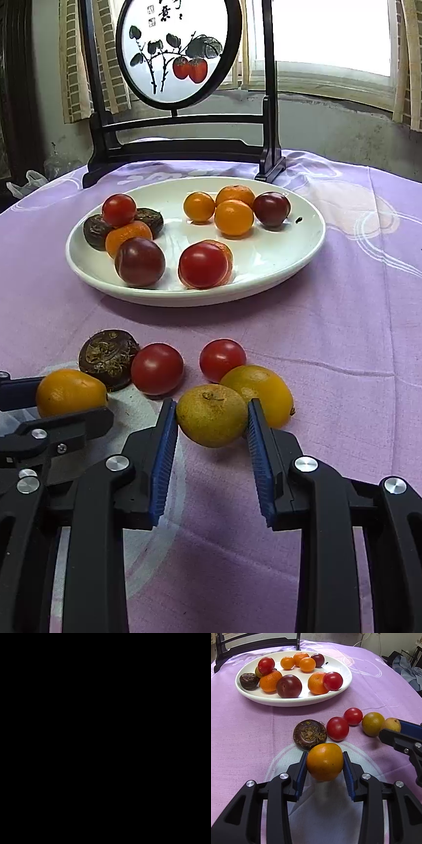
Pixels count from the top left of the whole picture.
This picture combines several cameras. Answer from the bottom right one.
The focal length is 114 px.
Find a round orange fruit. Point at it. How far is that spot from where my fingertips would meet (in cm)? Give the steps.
Where the fingertips would meet: at (324, 756), depth ≈ 13.1 cm
Round orange fruit: at (324, 762), depth ≈ 9.3 cm
Forward = object depth - fingertip depth = 9.3 - 13.1 = -3.8 cm
Right of the fingertips ≈ 0.0 cm
Down from the fingertips ≈ -0.5 cm
Straight-line distance = √(forward² + right² + down²) = √((-3.8)² + 0.0² + (-0.5)²) = 3.8 cm
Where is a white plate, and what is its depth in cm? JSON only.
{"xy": [293, 701], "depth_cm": 14.0}
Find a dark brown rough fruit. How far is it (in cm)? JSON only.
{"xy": [310, 734], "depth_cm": 13.0}
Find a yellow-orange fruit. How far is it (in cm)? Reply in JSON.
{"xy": [373, 724], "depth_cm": 15.1}
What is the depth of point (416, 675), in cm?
72.6
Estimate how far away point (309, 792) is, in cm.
11.0
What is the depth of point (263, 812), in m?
0.08
